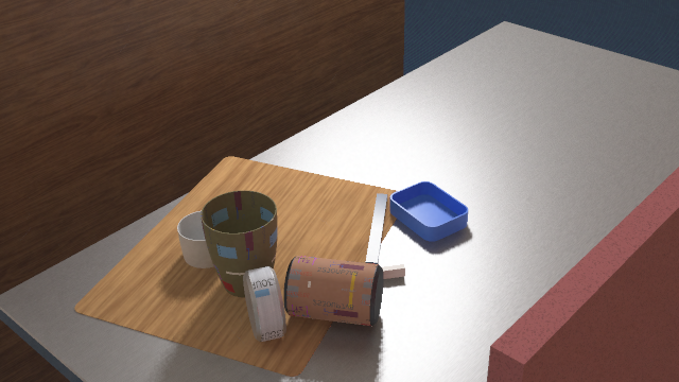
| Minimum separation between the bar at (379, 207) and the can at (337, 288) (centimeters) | 6.5 |
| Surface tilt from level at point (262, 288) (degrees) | 23 |
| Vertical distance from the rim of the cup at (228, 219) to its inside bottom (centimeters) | 11.0 |
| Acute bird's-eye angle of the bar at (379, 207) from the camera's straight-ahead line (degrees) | 8 |
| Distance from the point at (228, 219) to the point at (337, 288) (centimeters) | 19.1 |
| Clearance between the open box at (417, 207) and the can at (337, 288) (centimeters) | 13.8 |
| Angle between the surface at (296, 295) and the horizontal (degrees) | 67 |
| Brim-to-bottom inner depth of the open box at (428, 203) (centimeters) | 2.2 |
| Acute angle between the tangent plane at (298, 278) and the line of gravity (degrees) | 55 |
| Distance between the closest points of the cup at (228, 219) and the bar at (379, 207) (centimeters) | 12.2 |
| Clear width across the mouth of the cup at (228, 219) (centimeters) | 9.1 |
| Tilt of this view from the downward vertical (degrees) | 56 |
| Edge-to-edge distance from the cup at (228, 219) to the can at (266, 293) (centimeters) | 1.3 |
